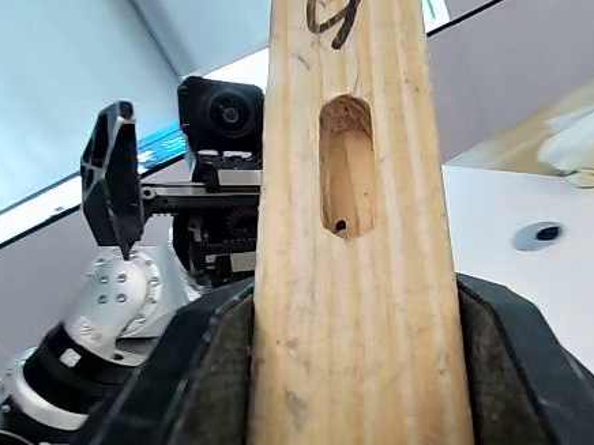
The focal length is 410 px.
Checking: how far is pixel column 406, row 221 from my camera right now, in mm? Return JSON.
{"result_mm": 83}
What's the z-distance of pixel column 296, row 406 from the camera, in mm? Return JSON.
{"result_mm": 69}
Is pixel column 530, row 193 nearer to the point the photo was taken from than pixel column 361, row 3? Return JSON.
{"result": false}
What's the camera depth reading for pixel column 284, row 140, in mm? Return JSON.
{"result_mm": 99}
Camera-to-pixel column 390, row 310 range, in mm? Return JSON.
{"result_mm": 74}
